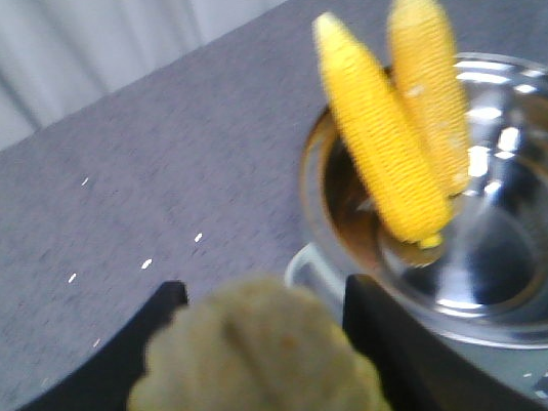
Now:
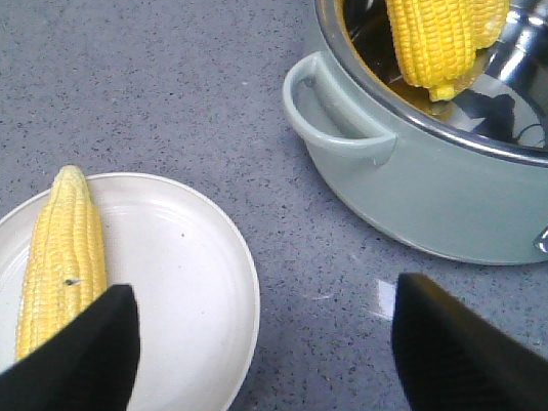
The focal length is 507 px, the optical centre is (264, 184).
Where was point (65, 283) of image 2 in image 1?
out of view
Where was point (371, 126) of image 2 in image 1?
hidden
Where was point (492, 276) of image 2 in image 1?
hidden
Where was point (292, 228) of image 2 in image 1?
hidden
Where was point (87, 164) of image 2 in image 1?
hidden
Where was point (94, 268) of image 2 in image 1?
out of view
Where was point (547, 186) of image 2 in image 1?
[522, 359]
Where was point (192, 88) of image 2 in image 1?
[209, 248]
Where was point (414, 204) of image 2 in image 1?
hidden
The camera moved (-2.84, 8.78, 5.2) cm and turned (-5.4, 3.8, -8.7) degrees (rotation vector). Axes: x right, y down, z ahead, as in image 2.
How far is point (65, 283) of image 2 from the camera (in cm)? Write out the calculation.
Match in image 1: out of view, so can't triangulate
Depth by eye: about 29.6 cm
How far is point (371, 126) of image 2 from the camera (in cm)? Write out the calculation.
Match in image 1: hidden, so can't triangulate
Depth by eye: about 26.9 cm
